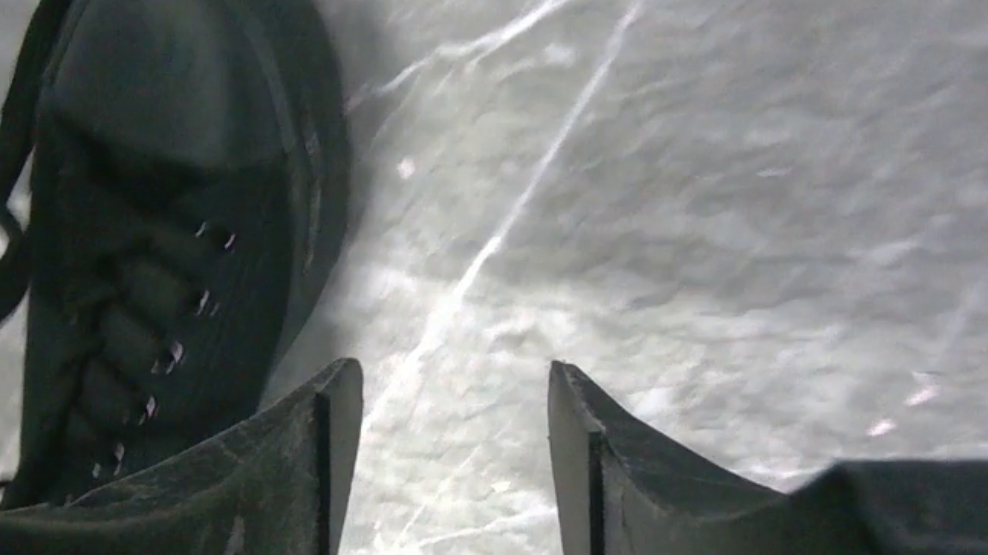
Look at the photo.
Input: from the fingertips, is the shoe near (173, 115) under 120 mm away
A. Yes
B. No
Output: A. Yes
